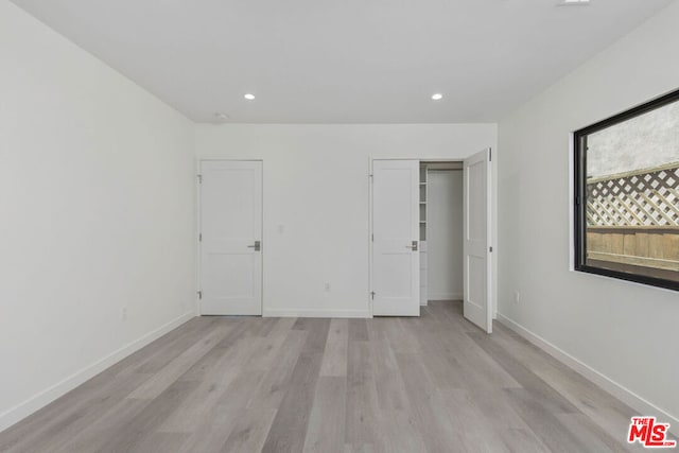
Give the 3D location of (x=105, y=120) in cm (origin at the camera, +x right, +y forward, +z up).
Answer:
(-204, 282, 93)

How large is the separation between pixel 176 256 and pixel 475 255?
3.69 metres

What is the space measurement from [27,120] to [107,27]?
2.72 feet

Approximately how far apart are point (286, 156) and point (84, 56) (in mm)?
2269

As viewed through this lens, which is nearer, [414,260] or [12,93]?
[12,93]

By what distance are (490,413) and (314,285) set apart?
2643 millimetres

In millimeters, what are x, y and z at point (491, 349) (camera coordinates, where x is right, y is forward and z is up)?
(1510, 3203, -1220)

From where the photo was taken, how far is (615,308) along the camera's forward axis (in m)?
2.39

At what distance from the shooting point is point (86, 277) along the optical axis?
261 centimetres

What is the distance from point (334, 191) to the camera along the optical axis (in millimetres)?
4355

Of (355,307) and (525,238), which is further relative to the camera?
(355,307)

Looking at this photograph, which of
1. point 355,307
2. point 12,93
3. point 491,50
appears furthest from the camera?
point 355,307

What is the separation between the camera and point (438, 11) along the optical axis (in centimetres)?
204

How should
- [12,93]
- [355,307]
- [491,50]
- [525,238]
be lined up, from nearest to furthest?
[12,93]
[491,50]
[525,238]
[355,307]

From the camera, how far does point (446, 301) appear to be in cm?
521

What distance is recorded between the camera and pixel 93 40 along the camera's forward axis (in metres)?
2.43

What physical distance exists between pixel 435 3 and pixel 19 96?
2.69m

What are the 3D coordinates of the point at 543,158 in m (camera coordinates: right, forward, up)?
(2.06, 3.26, 0.69)

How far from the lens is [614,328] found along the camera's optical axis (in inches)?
94.2

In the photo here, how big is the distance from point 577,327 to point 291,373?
2.47 m

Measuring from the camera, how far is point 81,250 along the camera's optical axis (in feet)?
8.40

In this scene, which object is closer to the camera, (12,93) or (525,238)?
(12,93)

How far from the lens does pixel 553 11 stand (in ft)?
6.70
